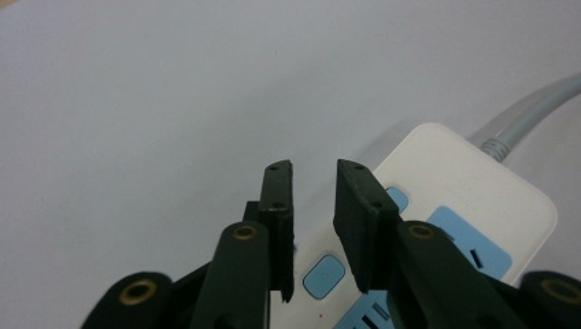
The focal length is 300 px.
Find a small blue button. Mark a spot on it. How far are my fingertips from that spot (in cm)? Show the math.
Where the fingertips would meet: pixel (316, 184), depth ≈ 11.4 cm
Small blue button: pixel (324, 274), depth ≈ 12.5 cm
Ahead = object depth - fingertip depth = 12.5 - 11.4 = 1.1 cm
Right of the fingertips ≈ 0.4 cm
Down from the fingertips ≈ 3.9 cm
Total distance = √(ahead² + right² + down²) = √(1.1² + 0.4² + 3.9²) = 4.1 cm
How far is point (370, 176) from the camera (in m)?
0.093
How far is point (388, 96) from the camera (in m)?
0.187
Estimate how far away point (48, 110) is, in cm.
21.4
